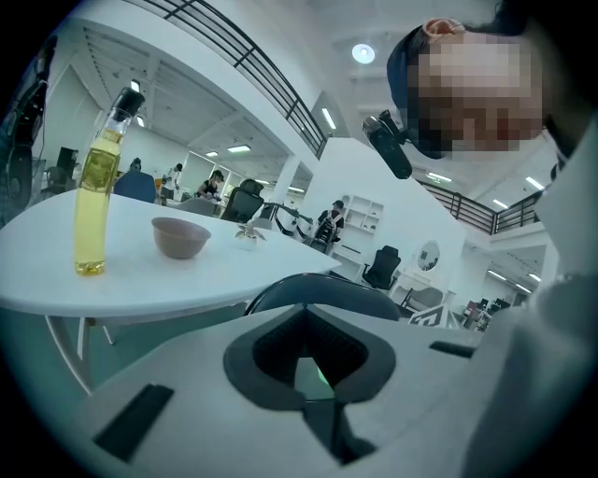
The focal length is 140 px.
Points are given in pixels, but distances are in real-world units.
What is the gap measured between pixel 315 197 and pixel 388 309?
3372 millimetres

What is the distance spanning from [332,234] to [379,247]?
43.43 inches

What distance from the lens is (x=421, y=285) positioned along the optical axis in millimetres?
1877

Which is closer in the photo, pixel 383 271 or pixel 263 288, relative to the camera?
pixel 263 288

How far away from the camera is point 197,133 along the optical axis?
10.326 feet

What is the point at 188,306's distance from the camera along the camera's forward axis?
0.134 metres

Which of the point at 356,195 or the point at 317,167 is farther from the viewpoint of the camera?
the point at 317,167

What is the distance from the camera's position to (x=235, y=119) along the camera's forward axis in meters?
2.320

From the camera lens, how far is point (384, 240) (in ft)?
8.534

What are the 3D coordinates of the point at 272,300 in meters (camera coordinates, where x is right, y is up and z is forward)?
(-0.054, -0.116, 0.238)

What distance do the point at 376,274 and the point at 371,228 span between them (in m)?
0.923

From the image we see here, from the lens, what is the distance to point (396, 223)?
8.270 ft

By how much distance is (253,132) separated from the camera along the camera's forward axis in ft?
8.986

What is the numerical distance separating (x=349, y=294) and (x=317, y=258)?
41.8cm

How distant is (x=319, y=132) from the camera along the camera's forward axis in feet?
11.416

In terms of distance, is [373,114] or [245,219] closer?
[245,219]

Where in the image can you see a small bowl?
(180, 236)

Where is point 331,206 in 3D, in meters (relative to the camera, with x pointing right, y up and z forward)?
(0.665, 0.684, 3.183)

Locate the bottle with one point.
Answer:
(101, 191)
